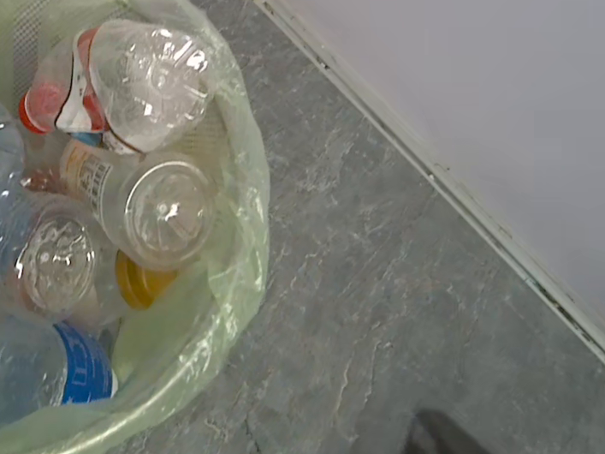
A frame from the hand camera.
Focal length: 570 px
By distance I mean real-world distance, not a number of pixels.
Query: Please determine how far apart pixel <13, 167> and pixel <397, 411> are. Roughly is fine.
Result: 44 centimeters.
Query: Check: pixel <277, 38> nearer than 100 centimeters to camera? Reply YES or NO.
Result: YES.
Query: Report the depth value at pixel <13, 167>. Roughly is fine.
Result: 26 centimeters.
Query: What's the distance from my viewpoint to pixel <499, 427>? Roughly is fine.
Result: 64 centimeters.
